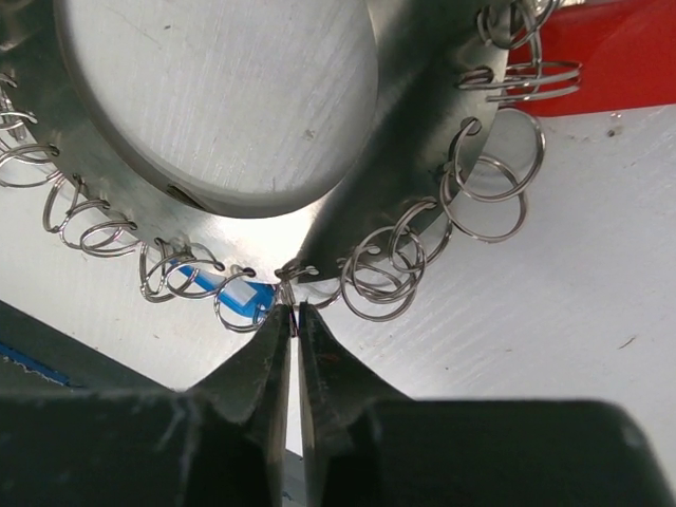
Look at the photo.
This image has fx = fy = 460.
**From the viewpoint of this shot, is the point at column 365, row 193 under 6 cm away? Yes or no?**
No.

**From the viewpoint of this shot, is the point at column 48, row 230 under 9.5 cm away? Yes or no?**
No.

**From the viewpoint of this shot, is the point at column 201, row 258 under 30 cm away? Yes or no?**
Yes.

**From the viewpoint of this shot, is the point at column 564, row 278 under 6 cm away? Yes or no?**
No.

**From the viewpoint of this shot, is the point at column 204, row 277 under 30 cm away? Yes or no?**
Yes.

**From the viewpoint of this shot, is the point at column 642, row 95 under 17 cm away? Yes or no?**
Yes.

